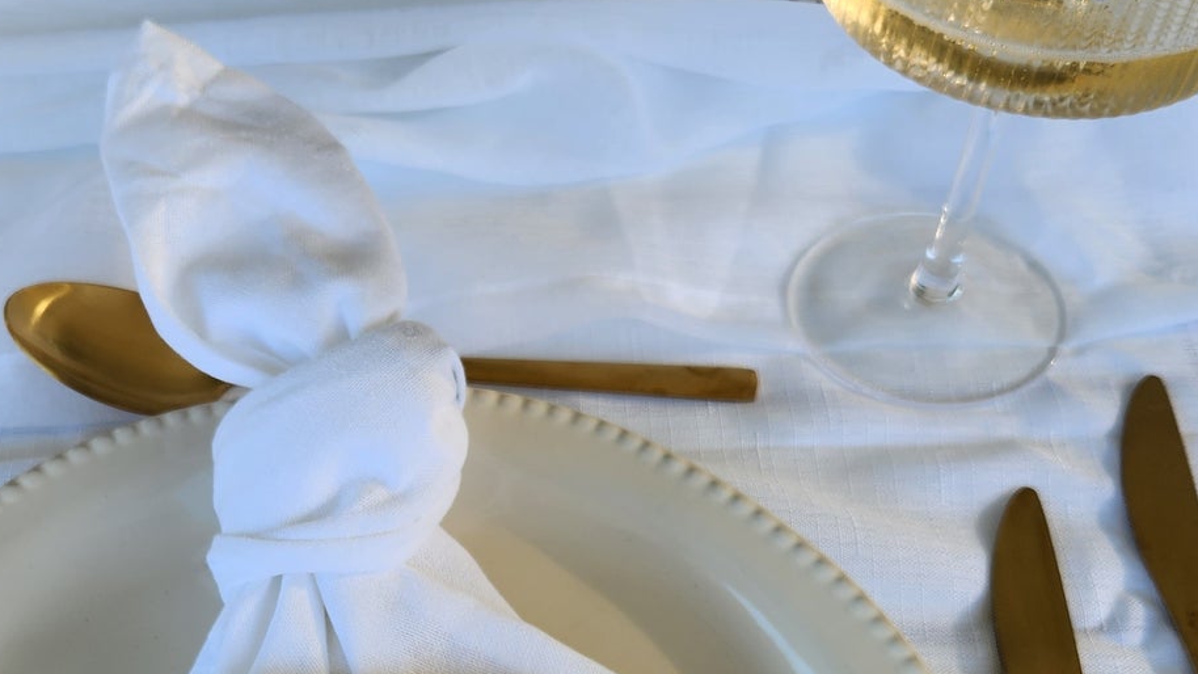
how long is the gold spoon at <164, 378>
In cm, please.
~19.5 cm

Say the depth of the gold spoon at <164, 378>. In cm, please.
~61.0 cm

